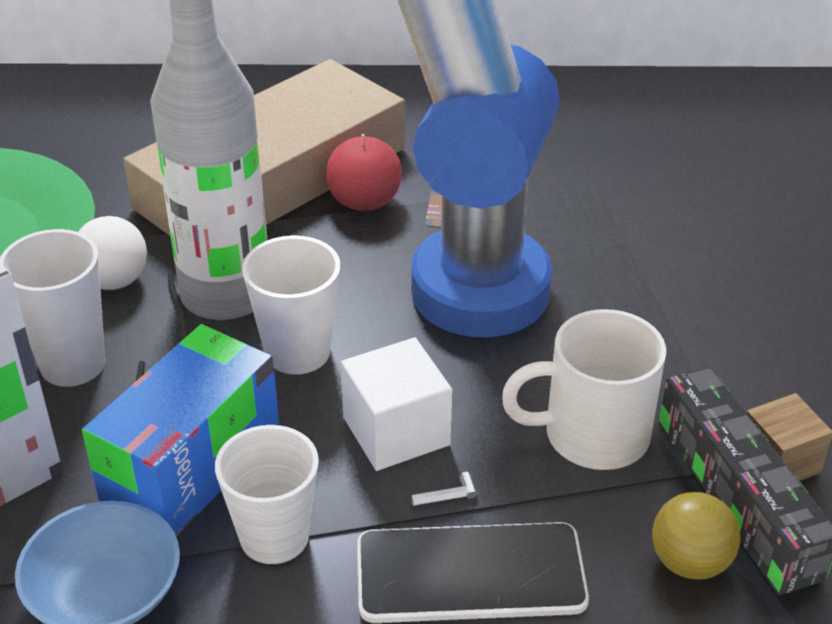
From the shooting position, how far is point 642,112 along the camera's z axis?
1.302m

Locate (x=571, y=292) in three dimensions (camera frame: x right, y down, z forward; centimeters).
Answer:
(13.0, -1.7, 108.9)

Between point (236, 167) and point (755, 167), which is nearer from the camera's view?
point (236, 167)

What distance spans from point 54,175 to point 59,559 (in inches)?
17.25

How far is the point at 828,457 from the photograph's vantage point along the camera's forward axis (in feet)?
3.127

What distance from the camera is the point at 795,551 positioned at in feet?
2.714

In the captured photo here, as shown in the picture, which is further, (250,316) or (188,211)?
(250,316)

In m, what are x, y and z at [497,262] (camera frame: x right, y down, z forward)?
(0.064, -0.039, 1.023)

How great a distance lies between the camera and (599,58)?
1364mm

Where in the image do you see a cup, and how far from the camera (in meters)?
[296, 316], 0.964 meters

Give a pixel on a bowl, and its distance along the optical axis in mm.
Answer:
[97, 565], 869 mm

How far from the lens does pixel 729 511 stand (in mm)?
850

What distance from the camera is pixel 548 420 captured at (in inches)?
37.23

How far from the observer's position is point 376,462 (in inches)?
36.67

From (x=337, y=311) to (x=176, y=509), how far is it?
25.2 cm

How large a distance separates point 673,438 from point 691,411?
0.146ft

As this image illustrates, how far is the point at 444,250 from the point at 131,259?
25.4 cm

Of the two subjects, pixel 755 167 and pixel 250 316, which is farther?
pixel 755 167

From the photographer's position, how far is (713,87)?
1338 mm
